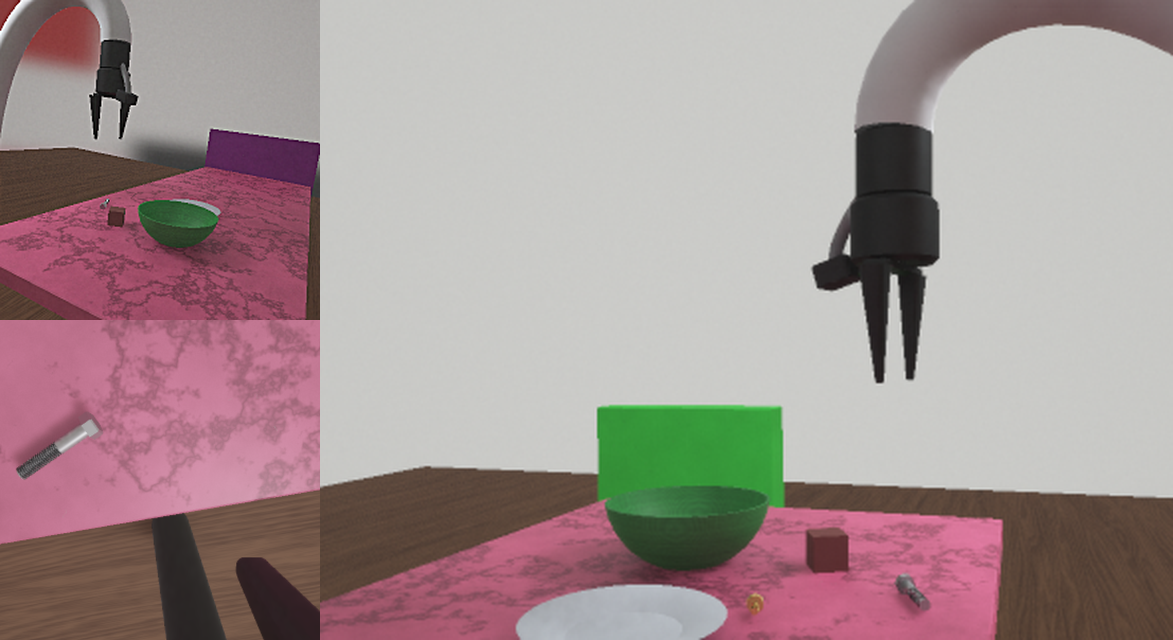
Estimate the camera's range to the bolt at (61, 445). The bolt at (61, 445) lies at roughly 0.270 meters from the camera.
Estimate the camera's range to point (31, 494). Point (31, 494) lies at roughly 0.293 meters from the camera.
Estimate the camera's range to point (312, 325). Point (312, 325) lies at roughly 0.269 meters from the camera.
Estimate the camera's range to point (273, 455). Point (273, 455) lies at roughly 0.297 meters from the camera.
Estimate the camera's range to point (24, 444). Point (24, 444) lies at roughly 0.281 meters from the camera.
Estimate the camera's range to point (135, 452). Point (135, 452) lies at roughly 0.288 meters from the camera.
